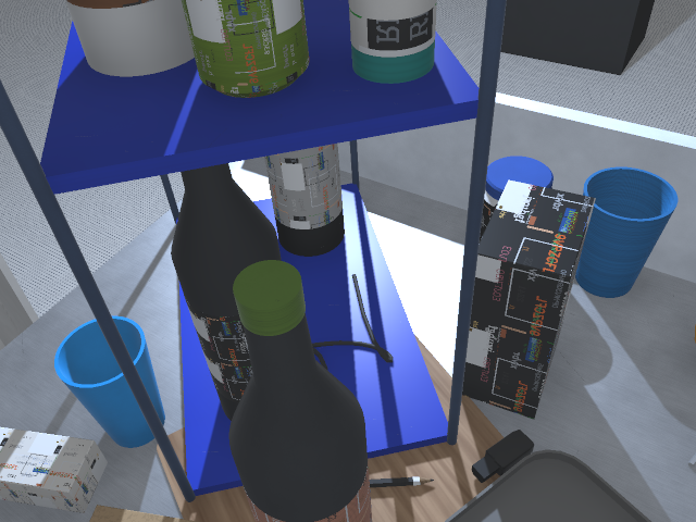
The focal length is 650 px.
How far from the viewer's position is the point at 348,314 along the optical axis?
0.649m

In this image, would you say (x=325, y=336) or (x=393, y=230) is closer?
(x=325, y=336)

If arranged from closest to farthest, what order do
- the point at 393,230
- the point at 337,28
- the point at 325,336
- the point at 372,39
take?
the point at 372,39 < the point at 337,28 < the point at 325,336 < the point at 393,230

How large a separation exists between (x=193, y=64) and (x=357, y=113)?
0.115 meters

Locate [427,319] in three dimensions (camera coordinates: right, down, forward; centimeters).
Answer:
(8.0, 5.9, 65.7)

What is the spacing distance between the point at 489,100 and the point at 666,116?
2557mm

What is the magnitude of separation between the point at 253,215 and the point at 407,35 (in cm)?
16.5

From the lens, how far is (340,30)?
0.395 meters

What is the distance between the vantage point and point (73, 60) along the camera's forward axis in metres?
0.391

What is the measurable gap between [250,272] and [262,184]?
56.5 cm

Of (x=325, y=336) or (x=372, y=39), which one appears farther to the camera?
(x=325, y=336)

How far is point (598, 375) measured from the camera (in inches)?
23.55

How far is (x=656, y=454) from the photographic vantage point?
0.541 meters

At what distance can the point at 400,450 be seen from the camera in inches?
21.61

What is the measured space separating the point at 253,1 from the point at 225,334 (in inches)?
9.64

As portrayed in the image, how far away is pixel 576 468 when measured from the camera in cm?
52.9

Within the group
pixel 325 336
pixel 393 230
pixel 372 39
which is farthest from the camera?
pixel 393 230

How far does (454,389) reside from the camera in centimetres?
49.8

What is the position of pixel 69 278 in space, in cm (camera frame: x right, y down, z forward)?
(-92.0, 5.9, 209.7)

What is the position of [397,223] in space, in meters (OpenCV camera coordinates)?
(0.058, -0.044, 0.765)

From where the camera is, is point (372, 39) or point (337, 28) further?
point (337, 28)

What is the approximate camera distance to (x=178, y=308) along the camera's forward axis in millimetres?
686

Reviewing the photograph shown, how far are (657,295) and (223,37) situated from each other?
0.528 metres
